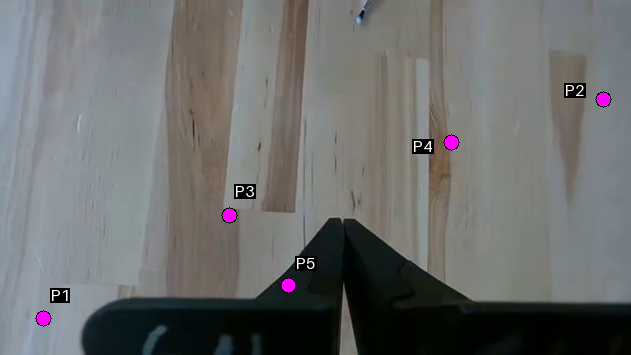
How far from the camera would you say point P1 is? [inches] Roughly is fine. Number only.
7
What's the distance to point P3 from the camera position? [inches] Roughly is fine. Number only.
8
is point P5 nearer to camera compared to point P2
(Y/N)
Y
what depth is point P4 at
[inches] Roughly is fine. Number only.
9
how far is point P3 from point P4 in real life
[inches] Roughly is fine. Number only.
6
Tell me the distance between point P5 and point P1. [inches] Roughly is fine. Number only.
8
